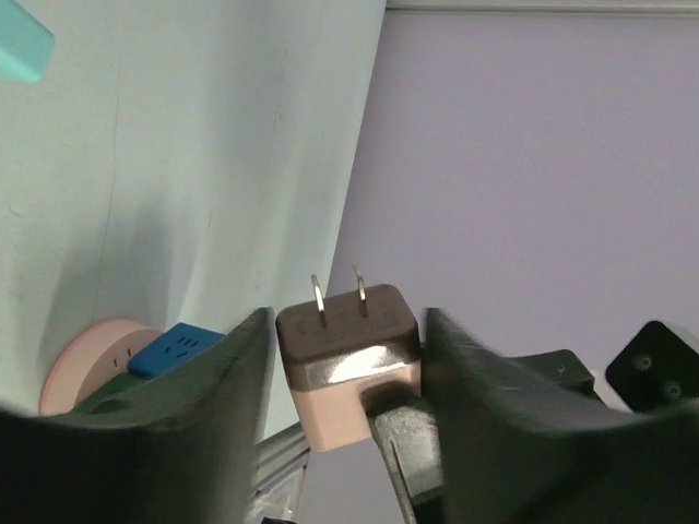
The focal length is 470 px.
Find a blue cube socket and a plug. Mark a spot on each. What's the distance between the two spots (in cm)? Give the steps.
Blue cube socket: pixel (186, 341), depth ~ 35.6 cm
Plug: pixel (350, 332), depth ~ 13.8 cm
Offset in the image plane ~ 13.3 cm
Depth offset = 35.6 - 13.8 = 21.8 cm
Total distance = sqrt(offset in the image plane**2 + depth offset**2) = sqrt(13.3**2 + 21.8**2) = 25.5 cm
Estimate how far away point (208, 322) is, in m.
0.465
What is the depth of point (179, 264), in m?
0.410
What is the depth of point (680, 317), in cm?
62.7
